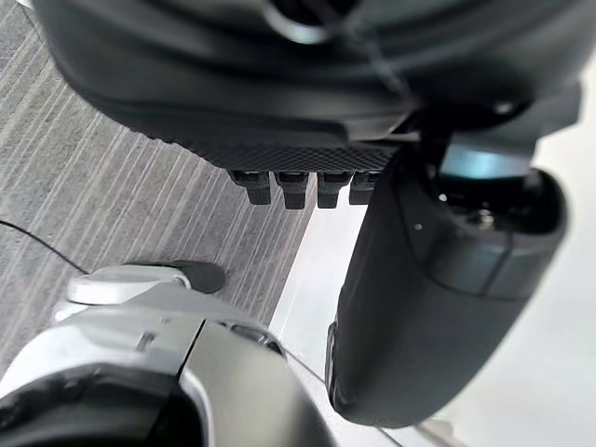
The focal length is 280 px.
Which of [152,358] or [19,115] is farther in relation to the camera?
[19,115]

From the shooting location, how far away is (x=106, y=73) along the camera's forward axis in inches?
1.71

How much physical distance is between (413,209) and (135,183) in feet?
2.162

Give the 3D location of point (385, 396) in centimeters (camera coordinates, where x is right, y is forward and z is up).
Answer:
(1.8, 6.9, -3.9)

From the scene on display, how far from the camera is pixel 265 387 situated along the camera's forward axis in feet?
0.386

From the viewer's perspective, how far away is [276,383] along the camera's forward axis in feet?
0.408

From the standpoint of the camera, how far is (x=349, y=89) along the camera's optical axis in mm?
45

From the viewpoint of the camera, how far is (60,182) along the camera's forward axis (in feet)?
1.722

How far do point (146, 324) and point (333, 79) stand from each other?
12.4cm

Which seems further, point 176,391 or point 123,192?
point 123,192

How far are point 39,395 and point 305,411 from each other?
98 mm

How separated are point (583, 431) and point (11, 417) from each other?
9.29 inches

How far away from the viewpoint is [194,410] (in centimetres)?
9.4

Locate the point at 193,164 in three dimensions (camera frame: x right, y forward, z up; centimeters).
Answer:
(-26.4, 62.4, 16.5)

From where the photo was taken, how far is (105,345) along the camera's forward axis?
0.104 meters

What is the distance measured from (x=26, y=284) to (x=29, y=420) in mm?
613

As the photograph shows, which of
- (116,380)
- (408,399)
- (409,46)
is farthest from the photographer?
(116,380)

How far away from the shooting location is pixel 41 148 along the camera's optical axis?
51.6 centimetres

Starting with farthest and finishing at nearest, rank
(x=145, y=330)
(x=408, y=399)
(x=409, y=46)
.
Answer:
(x=145, y=330) → (x=408, y=399) → (x=409, y=46)

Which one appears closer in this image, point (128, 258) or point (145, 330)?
point (145, 330)

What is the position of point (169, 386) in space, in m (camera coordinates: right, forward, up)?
(-0.050, 0.098, -0.052)

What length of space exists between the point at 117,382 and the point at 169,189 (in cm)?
58.2

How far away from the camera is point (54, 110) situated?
1.734 ft
